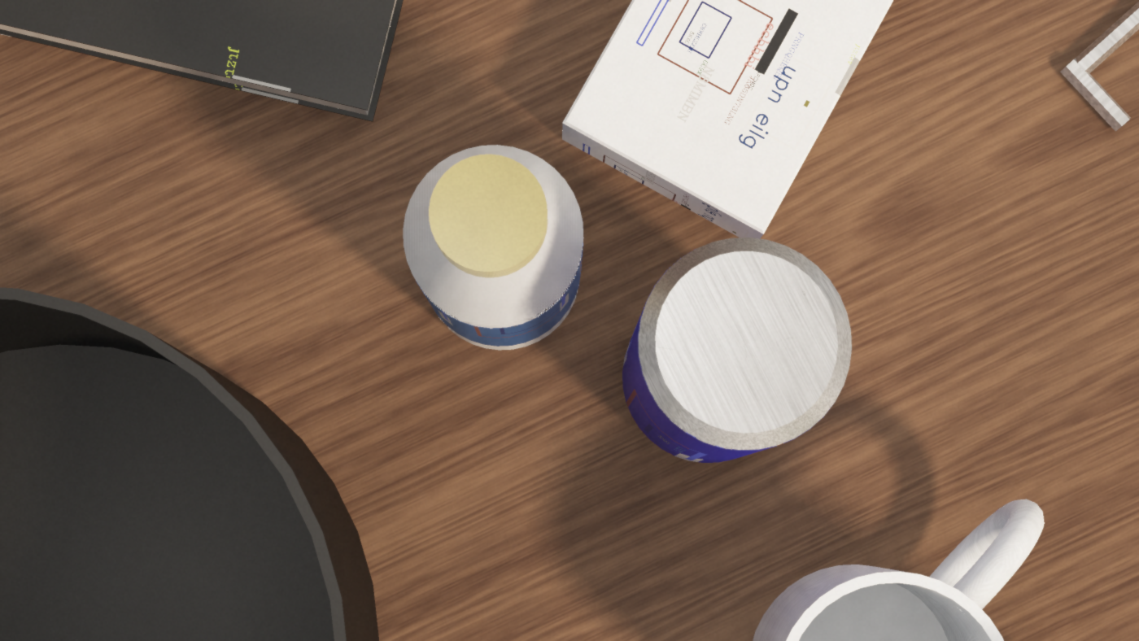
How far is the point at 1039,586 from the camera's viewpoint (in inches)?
24.13

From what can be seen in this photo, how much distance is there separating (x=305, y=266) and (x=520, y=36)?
0.100 meters

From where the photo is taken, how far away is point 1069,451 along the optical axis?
617 millimetres

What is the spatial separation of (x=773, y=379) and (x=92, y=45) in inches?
10.27

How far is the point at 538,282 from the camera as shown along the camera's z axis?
52.3cm

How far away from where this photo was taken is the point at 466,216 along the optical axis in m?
0.497

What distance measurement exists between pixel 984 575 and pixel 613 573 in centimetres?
12.1

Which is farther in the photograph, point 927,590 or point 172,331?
point 172,331

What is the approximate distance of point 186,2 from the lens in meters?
0.610

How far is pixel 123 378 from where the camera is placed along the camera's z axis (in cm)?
61.4

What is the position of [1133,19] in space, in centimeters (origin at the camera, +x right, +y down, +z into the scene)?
(17.9, -9.5, 62.5)

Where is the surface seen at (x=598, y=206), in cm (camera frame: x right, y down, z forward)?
(0.9, -3.6, 62.4)

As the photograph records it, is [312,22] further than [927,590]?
Yes

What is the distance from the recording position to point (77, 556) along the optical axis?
0.608 m

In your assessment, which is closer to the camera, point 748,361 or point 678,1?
point 748,361

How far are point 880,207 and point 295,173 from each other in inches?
7.30

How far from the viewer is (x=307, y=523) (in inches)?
19.66
